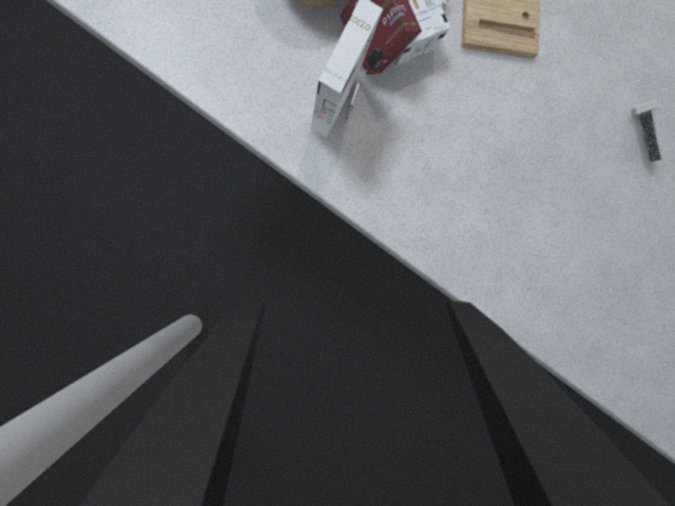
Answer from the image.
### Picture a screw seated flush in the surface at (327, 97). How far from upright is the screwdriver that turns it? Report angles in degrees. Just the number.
90

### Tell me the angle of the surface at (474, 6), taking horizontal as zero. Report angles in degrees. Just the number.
0

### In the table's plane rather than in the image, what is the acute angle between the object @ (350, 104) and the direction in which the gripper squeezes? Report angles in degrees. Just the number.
72

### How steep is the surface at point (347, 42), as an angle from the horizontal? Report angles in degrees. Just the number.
0

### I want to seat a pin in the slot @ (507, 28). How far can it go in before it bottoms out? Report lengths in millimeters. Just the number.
9

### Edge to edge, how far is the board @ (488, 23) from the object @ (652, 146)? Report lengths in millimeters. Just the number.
173

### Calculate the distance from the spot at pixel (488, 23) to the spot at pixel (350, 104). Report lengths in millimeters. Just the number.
235

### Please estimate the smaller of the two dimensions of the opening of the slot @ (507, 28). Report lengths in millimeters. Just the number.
15

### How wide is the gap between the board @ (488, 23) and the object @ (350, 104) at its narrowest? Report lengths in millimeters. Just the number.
158

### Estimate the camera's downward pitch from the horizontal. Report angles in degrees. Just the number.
81

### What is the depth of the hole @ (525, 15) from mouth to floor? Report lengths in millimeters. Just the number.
7

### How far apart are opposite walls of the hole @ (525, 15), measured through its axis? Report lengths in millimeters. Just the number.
12

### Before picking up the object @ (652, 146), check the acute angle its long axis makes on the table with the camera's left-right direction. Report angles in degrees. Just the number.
74

